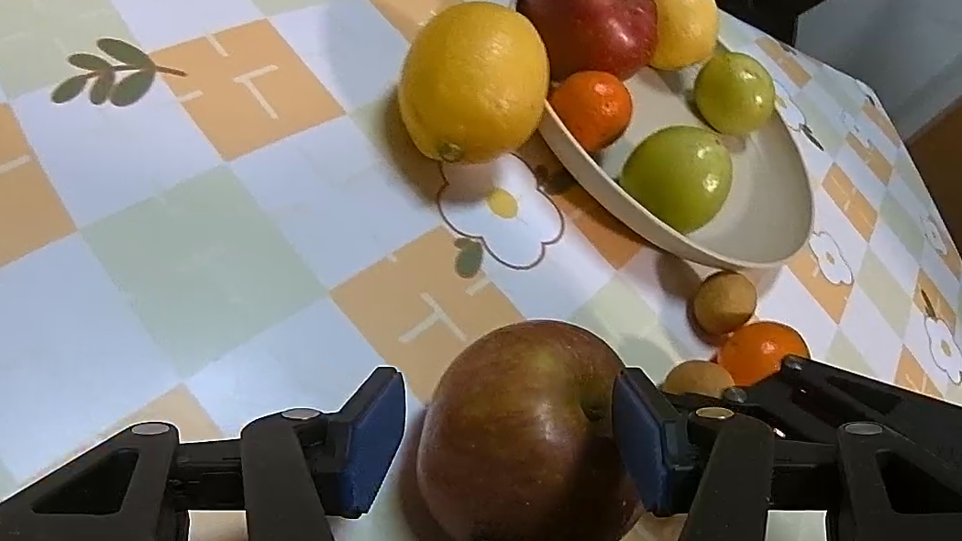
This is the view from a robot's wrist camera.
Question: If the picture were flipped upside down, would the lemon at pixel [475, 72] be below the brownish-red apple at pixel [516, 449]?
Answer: yes

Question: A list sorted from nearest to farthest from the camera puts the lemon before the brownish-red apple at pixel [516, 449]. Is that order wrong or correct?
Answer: wrong

